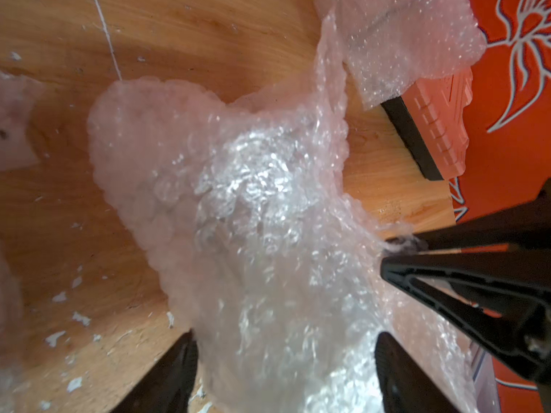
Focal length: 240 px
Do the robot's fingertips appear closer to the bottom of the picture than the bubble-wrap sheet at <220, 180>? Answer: yes
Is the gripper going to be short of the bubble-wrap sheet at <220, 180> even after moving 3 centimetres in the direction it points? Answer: no
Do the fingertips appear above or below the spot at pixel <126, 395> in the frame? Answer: above
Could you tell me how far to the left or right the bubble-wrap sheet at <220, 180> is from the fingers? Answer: 23 millimetres left
